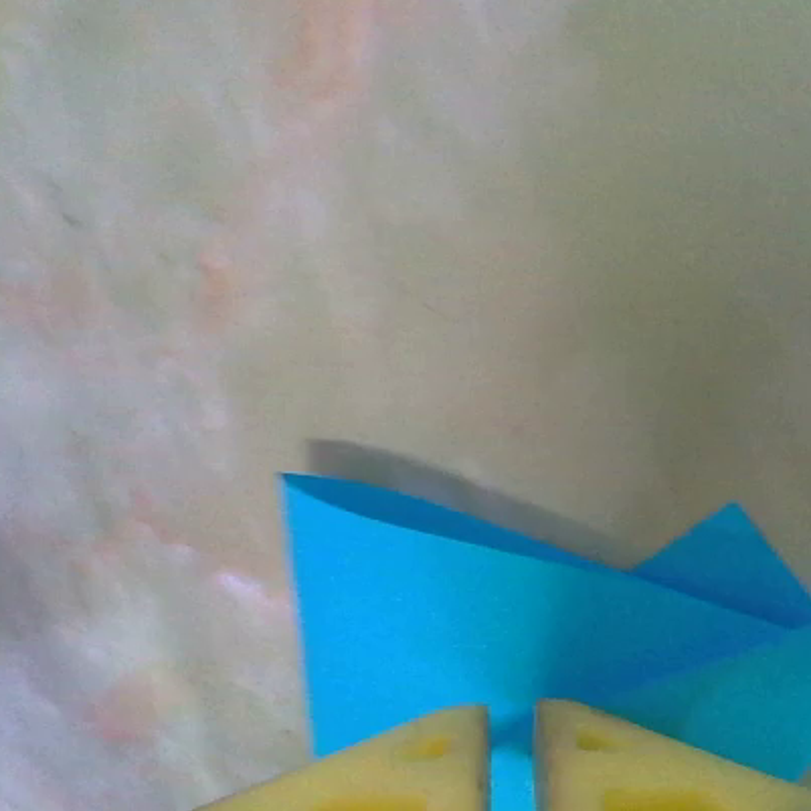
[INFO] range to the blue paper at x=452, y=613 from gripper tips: 2 cm
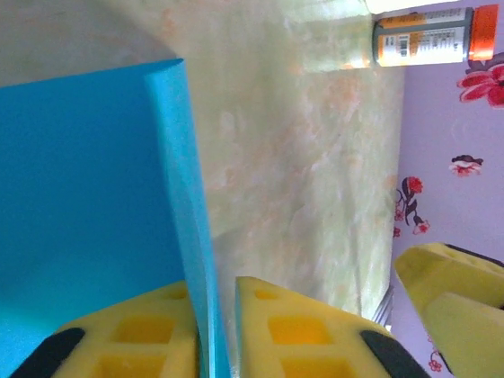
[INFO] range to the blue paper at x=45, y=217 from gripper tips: 5 cm
